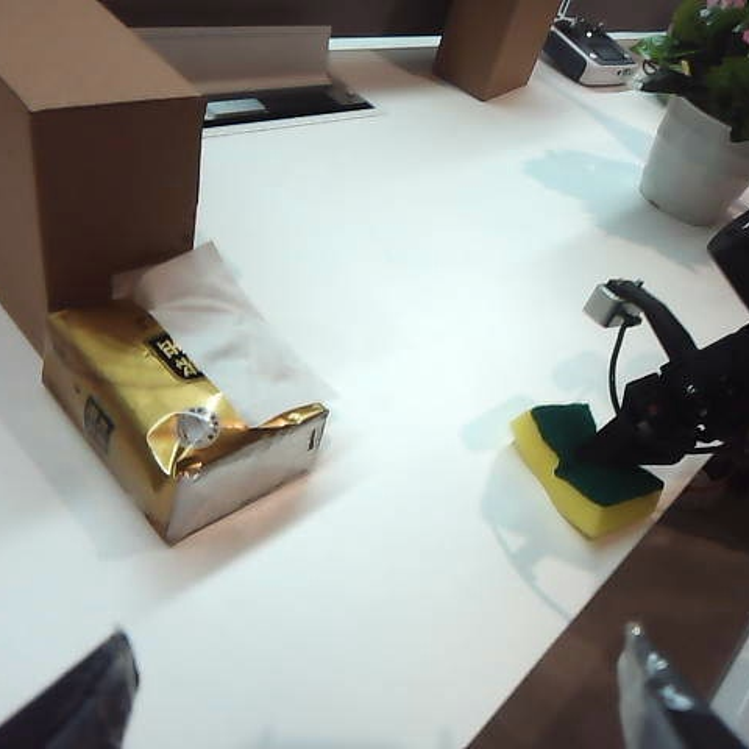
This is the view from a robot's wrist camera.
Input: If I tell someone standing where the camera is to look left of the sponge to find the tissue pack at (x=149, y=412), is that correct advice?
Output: Yes
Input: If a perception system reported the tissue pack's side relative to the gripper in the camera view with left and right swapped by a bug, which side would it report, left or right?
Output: Right
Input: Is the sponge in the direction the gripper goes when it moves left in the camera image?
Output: No
